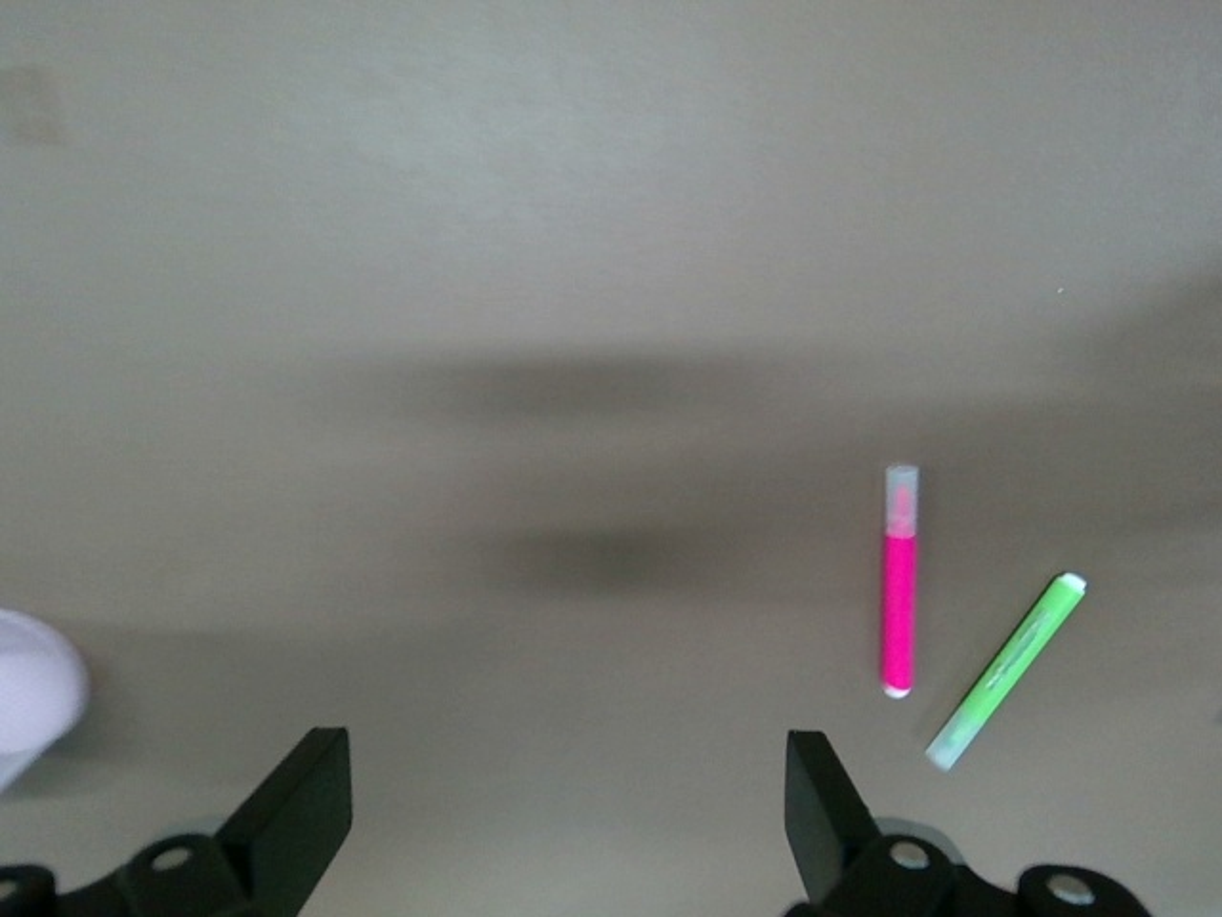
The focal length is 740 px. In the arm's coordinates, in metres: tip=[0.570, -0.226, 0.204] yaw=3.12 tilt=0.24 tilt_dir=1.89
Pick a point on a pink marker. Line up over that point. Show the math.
Pink marker: pixel (902, 476)
Where the gripper would land: (559, 461)
Gap right in the picture ≈ 0.175 m
Gap up in the picture ≈ -0.015 m
Picture right, in the arm's axes = (cos(yaw), sin(yaw)) = (cos(3.12), sin(3.12)) = (-1.000, 0.022)
Picture up, in the arm's axes = (-sin(yaw), cos(yaw)) = (-0.022, -1.000)
Move = gap right × picture right + gap up × picture up = 0.175 × (-1.000, 0.022) + (-0.015) × (-0.022, -1.000) = (-0.175, 0.019) m
Target = tip + move = (0.570, -0.226) + (-0.175, 0.019) = (0.395, -0.207) m
Length of the move = √((-0.175)² + 0.019²) = 0.176 m
Lined up before the move (within 0.02 m)? 0.176 ≥ 0.02, so no
